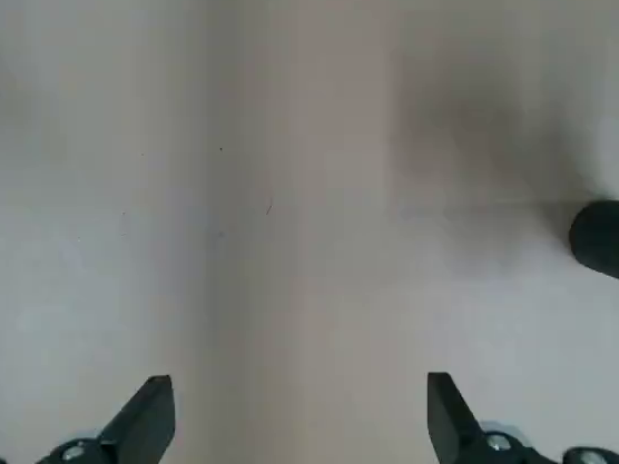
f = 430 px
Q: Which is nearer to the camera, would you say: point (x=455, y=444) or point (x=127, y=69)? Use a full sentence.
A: Out of point (x=455, y=444) and point (x=127, y=69), closest to the camera is point (x=455, y=444).
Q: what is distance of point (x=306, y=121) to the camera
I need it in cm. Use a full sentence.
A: Point (x=306, y=121) has a depth from the camera of 54.5 centimetres.
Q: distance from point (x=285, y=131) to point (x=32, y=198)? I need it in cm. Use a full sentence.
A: The distance of point (x=285, y=131) from point (x=32, y=198) is about 34.0 centimetres.
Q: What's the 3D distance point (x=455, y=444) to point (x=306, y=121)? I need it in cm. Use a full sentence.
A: The straight-line distance between point (x=455, y=444) and point (x=306, y=121) is 48.1 centimetres.
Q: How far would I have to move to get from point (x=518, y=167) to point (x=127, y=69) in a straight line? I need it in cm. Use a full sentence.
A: The Euclidean distance from point (x=518, y=167) to point (x=127, y=69) measures 51.2 centimetres.
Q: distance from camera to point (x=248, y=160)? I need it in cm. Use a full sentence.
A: In camera coordinates, point (x=248, y=160) has a depth of 55.4 centimetres.
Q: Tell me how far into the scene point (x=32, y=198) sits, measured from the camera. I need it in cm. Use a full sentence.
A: Along the camera's viewing axis, point (x=32, y=198) is 57.1 centimetres out.
